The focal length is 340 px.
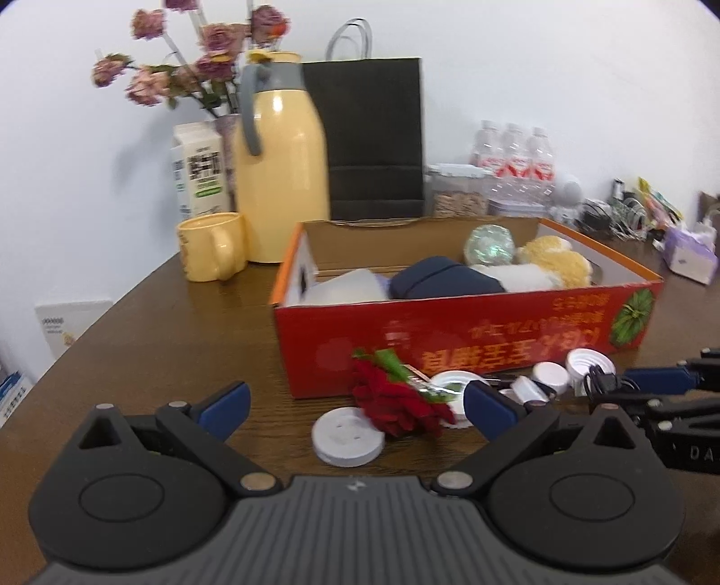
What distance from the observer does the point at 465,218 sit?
0.404 metres

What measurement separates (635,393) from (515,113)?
2.247 ft

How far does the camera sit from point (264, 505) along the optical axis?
0.167ft

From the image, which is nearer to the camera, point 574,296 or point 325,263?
point 574,296

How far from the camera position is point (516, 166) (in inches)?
24.25

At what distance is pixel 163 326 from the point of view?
319 mm

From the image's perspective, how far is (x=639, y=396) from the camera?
14.3 centimetres

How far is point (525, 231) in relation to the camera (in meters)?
0.417

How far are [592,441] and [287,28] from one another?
548 millimetres

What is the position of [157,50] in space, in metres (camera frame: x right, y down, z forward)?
(-0.464, -0.579, 0.508)

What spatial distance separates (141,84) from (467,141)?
0.636 metres

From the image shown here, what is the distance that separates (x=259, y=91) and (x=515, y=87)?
1.827 ft

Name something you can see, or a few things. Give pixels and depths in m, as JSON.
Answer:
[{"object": "red fabric flower", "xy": [396, 401], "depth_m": 0.168}]

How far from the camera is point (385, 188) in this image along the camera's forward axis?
1.882 ft

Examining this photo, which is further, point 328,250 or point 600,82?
point 600,82

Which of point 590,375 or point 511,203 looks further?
point 511,203

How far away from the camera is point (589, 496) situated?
0.149 ft

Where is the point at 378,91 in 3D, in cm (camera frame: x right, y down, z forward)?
(3.6, -36.2, 50.2)
